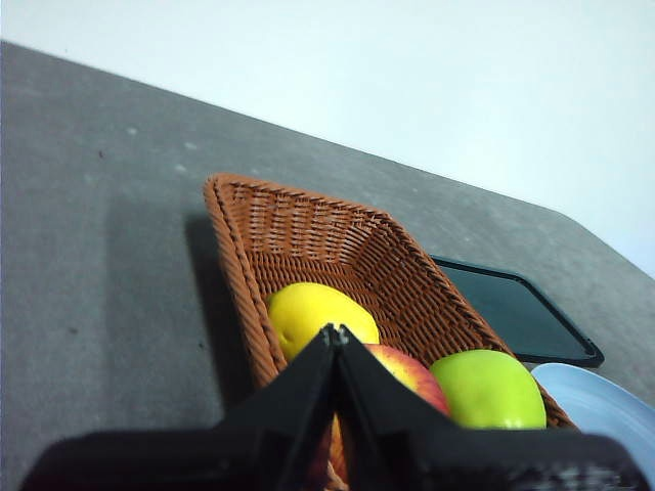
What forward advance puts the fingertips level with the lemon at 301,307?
~14.3 cm
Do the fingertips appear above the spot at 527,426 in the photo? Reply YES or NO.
YES
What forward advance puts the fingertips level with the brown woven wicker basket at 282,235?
~28.5 cm
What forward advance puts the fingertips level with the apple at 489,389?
~9.6 cm
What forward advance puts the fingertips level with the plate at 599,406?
~25.2 cm
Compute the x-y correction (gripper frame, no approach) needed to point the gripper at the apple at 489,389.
Right by 7.9 cm, then down by 8.4 cm
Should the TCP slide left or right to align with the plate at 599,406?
Right
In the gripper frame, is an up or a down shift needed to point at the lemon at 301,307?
Down
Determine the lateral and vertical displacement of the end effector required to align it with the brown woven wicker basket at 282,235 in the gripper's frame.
Left by 4.8 cm, then down by 6.5 cm
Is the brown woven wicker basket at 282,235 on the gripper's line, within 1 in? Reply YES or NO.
NO
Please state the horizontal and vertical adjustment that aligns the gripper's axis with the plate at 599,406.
Right by 24.6 cm, then down by 22.3 cm
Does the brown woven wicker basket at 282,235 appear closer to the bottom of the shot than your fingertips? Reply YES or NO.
NO
